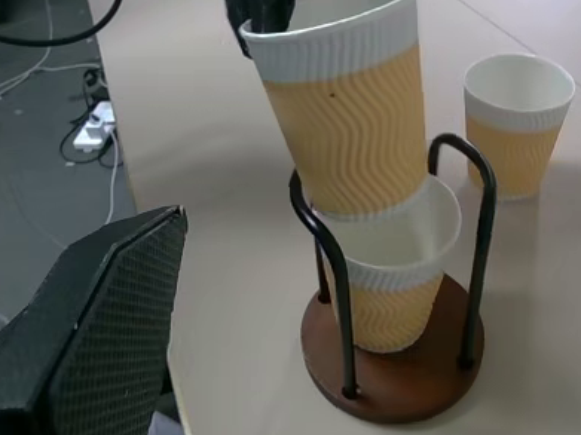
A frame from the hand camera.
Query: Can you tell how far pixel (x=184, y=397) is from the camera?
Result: 32.7cm.
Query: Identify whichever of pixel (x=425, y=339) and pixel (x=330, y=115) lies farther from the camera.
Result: Pixel (x=425, y=339).
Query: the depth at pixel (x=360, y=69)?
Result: 20.5cm.
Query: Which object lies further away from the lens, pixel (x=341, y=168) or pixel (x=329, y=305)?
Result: Pixel (x=329, y=305).
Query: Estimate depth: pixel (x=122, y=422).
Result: 7.7cm.
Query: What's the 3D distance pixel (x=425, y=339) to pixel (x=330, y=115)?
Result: 16.1cm.
